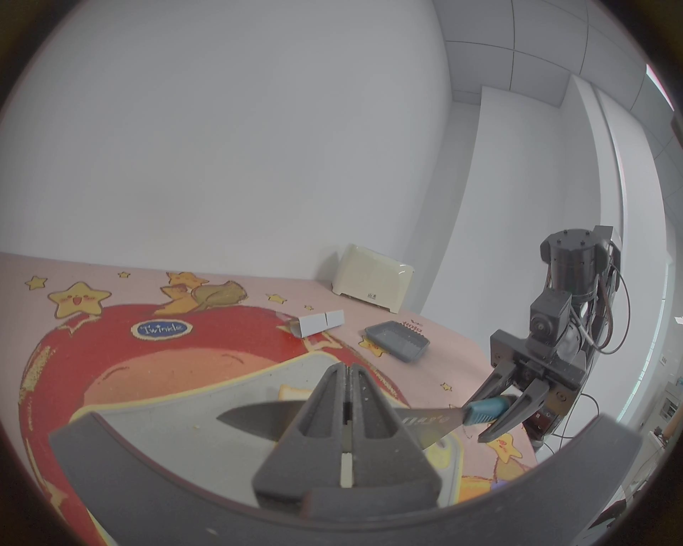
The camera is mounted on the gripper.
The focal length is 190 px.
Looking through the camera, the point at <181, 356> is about 0.13m away.
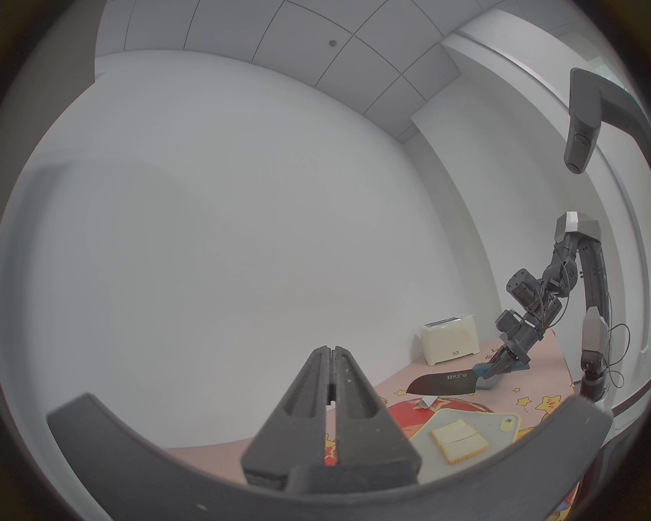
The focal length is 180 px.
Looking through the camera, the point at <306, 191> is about 0.70m away.
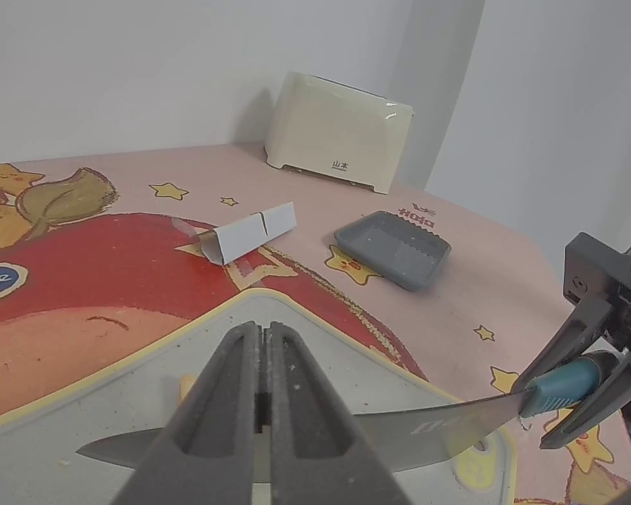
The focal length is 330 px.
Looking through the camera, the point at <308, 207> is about 0.44m away.
